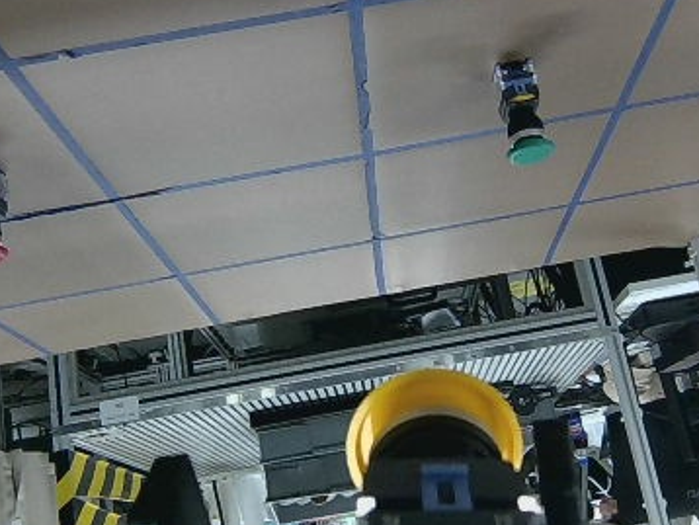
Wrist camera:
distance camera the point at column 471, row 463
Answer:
Roughly 16.2cm
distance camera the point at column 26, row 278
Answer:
Roughly 100.8cm
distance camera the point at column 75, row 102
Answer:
Roughly 68.9cm
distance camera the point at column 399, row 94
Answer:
Roughly 75.8cm
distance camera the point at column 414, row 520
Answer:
Roughly 14.4cm
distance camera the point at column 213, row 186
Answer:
Roughly 86.5cm
